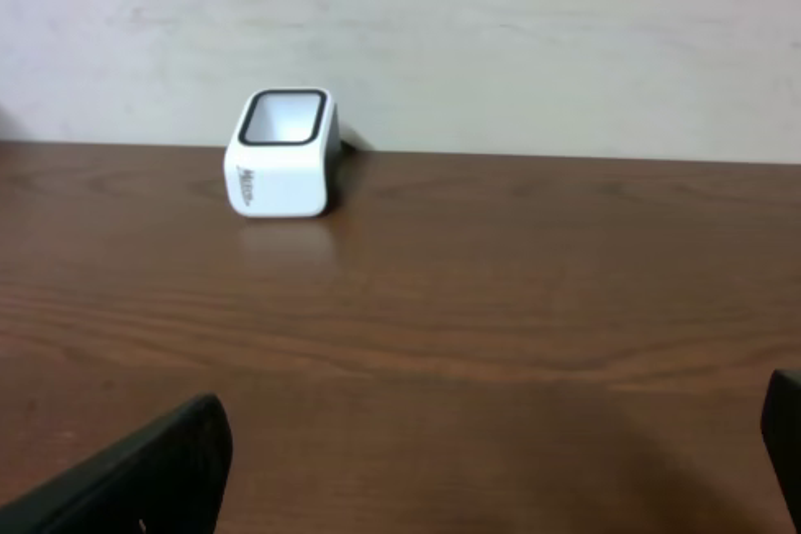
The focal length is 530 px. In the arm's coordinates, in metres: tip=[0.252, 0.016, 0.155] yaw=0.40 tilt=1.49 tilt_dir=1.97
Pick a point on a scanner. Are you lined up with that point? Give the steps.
Scanner: at (282, 153)
Spot straight below the gripper: below the picture
Gap right in the picture ≈ -0.174 m
Gap up in the picture ≈ 0.364 m
Picture right, in the arm's axes = (cos(yaw), sin(yaw)) = (cos(0.40), sin(0.40)) = (0.921, 0.389)
Picture up, in the arm's axes = (-sin(yaw), cos(yaw)) = (-0.389, 0.921)
Move = gap right * picture right + gap up * picture up = -0.174 * (0.921, 0.389) + 0.364 * (-0.389, 0.921) = (-0.302, 0.268) m
Goal = tip + move = (0.252, 0.016) + (-0.302, 0.268) = (-0.050, 0.284) m
Length of the move = sqrt((-0.302)^2 + 0.268^2) = 0.404 m
Lined up (within 0.02 m)? 0.404 >= 0.02, so no
